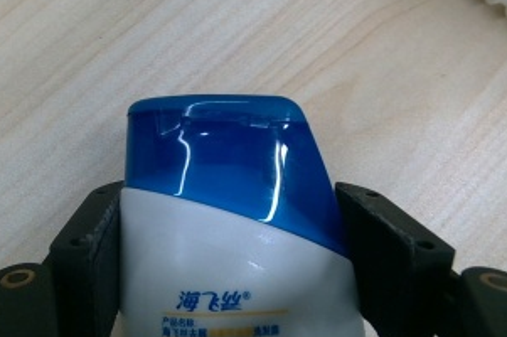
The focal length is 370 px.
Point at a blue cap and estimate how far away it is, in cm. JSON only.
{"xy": [223, 152], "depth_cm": 6.5}
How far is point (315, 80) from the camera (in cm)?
11.3
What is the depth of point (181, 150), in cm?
6.6
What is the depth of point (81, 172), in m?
0.112
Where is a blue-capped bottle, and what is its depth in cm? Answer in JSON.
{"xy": [241, 315], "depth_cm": 6.2}
